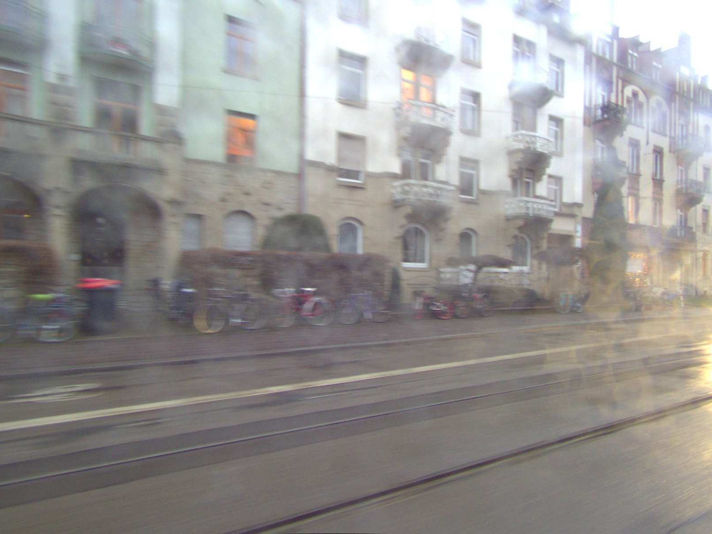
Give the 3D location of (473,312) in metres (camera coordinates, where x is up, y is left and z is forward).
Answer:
(-1.49, -3.95, 15.01)

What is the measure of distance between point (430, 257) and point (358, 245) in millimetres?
3899

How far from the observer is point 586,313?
16.5m

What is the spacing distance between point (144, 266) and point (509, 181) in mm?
19304

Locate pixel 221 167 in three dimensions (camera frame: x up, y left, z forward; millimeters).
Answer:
(3586, 5080, 16290)

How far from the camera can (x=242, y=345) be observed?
10621 millimetres

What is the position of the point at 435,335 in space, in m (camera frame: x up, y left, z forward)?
(-1.58, -1.91, 10.67)

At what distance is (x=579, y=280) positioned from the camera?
29.0m

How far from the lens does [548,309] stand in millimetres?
17291

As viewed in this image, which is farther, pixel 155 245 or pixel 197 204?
pixel 197 204

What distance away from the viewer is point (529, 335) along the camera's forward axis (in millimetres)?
11142

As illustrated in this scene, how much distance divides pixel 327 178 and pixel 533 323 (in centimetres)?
1023

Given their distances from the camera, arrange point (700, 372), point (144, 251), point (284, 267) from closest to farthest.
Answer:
point (700, 372) < point (284, 267) < point (144, 251)

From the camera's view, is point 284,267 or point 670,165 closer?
point 284,267

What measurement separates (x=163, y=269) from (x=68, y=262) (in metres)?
2.98

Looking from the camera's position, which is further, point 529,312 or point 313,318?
point 529,312

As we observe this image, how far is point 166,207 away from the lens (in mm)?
13350

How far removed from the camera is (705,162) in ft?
129

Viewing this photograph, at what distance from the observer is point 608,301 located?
64.7ft

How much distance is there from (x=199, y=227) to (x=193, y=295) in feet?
18.8

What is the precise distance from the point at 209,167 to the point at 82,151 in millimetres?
4583

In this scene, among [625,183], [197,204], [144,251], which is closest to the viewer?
[144,251]

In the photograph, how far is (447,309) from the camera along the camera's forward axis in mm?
14125
